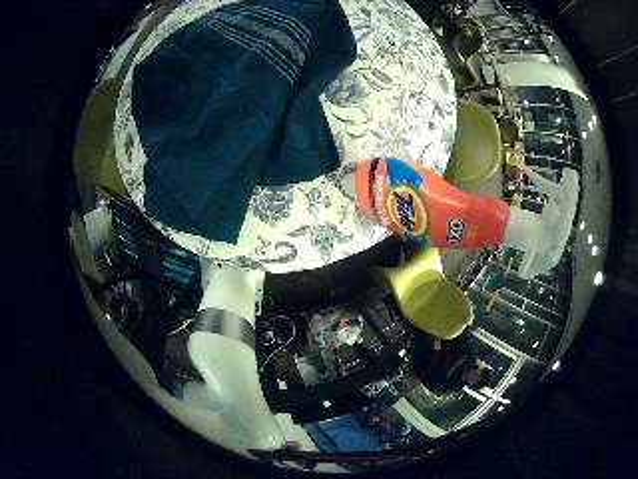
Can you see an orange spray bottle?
Yes
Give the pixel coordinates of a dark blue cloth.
[234, 110]
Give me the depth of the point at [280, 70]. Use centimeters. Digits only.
14.5
